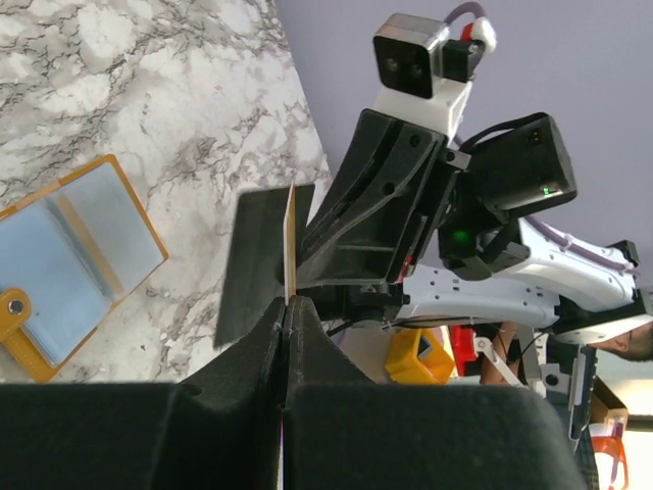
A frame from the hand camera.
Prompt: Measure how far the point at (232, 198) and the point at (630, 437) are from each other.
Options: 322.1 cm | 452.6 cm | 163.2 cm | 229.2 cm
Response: 322.1 cm

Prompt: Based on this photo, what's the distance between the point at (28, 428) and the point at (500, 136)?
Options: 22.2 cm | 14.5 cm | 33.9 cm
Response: 33.9 cm

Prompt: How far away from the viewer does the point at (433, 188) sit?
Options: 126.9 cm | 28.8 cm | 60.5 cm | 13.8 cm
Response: 28.8 cm

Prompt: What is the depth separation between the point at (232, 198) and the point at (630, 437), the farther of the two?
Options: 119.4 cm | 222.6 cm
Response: 222.6 cm

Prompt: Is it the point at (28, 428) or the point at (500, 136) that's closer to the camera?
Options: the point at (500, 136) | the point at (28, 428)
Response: the point at (28, 428)

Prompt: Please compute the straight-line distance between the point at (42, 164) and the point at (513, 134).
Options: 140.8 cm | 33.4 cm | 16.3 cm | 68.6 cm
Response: 33.4 cm

